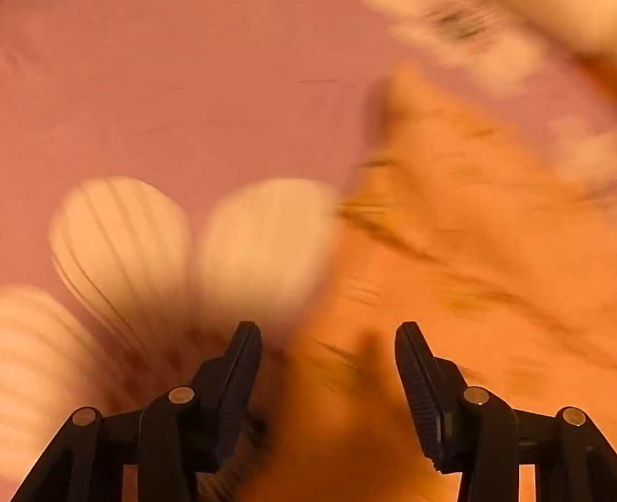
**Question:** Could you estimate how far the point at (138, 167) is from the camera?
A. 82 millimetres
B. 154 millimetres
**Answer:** B.

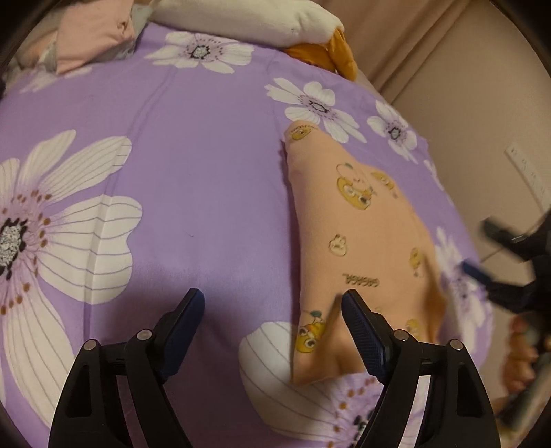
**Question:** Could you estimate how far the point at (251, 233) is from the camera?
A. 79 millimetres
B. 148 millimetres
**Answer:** B.

